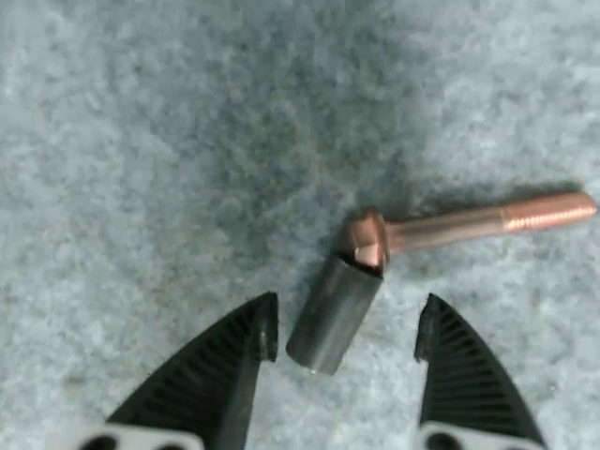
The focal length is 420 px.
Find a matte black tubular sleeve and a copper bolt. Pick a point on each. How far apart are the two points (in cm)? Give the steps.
Matte black tubular sleeve: pixel (344, 291), depth ≈ 12.2 cm
Copper bolt: pixel (376, 238), depth ≈ 11.8 cm
Gap in the image plane ≈ 1.8 cm
Depth gap = 12.2 - 11.8 = 0.4 cm
Total distance = sqrt(gap in the image plane^2 + depth gap^2) = sqrt(1.8^2 + 0.4^2) = 1.8 cm
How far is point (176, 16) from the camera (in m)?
0.12
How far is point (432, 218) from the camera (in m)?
0.13
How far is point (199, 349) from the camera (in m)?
0.10
